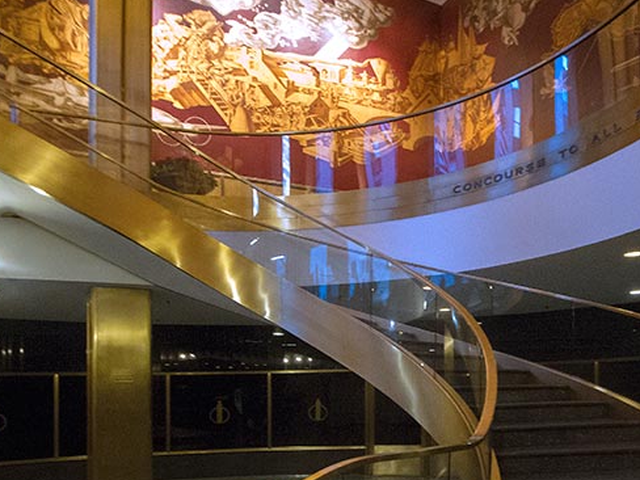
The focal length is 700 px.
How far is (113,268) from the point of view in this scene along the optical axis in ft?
24.2

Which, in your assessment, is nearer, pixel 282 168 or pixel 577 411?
pixel 577 411

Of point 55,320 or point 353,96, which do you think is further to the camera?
point 353,96

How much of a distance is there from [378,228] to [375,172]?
115 cm

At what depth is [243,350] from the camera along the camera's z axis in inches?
447

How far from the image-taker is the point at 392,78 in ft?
46.5

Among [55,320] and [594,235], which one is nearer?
[594,235]

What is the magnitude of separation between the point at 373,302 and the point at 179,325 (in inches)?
201

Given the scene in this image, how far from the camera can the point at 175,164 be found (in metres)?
7.48

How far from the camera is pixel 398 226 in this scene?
9.27 meters

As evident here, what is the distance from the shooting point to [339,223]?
9.75m

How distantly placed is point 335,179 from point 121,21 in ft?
11.7

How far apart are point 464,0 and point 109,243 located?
1008cm

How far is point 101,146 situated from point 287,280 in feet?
7.31

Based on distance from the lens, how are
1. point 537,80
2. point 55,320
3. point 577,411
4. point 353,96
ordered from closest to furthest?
point 577,411 < point 537,80 < point 55,320 < point 353,96

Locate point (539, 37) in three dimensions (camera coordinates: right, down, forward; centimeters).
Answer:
(398, -367, 1248)

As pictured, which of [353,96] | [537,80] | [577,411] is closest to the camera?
[577,411]

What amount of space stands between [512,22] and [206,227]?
8.64m

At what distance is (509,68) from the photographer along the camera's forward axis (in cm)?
1316

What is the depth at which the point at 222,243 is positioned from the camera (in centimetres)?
691

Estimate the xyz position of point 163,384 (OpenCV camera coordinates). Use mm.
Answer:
(-2457, 2281, 11123)

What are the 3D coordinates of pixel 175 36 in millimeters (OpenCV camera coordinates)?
(-2489, -3520, 12190)

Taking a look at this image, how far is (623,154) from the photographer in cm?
638
